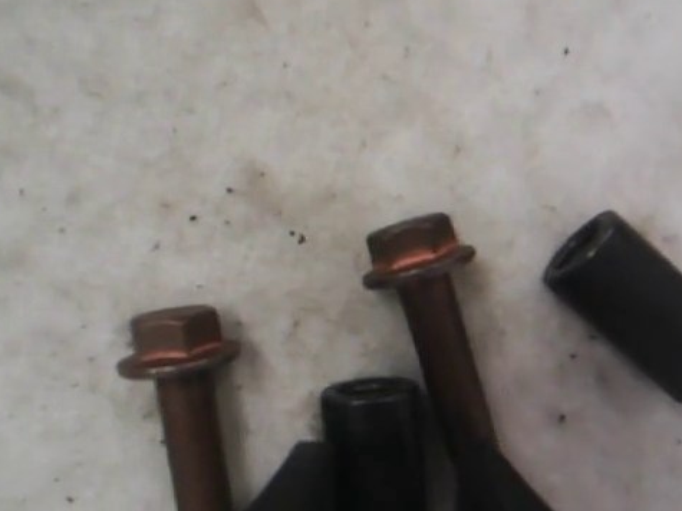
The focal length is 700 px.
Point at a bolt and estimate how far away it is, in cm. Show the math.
Location: (181, 343)
Opposite edges: (161, 310), (231, 501)
Size in pixels = √((231 - 161)² + (501 - 310)²) = 203 px
Real size ≈ 3.6 cm
Distance from the camera = focal length · real size / size in pixels = 700 · 3.6 / 203 = 12.4 cm
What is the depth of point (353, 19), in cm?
12.8
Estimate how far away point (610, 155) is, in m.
0.132
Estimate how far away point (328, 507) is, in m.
0.105
